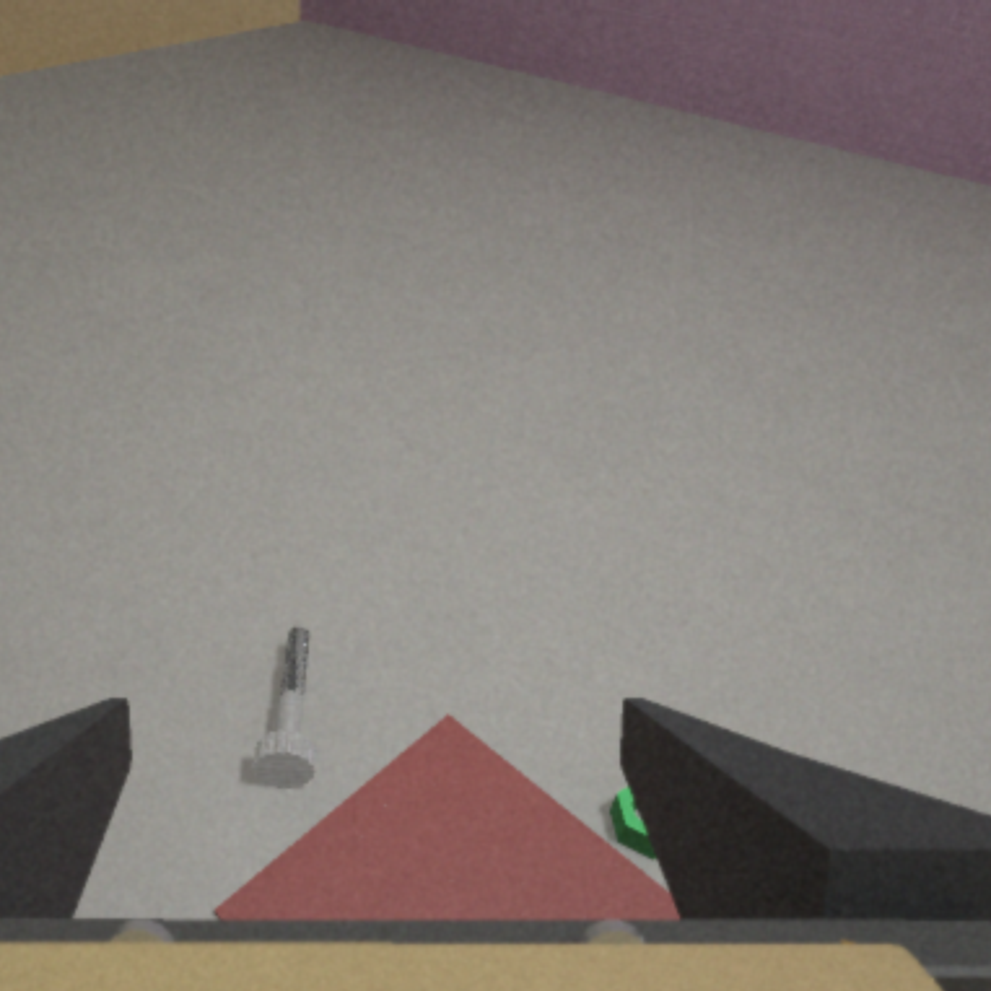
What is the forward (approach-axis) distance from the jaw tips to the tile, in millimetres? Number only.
124
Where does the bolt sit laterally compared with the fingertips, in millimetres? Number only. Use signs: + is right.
-27
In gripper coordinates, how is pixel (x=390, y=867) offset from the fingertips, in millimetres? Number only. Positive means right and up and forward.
(5, -98, 117)
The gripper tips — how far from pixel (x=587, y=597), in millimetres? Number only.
248
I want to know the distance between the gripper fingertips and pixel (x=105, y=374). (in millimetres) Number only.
374
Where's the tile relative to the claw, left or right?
right
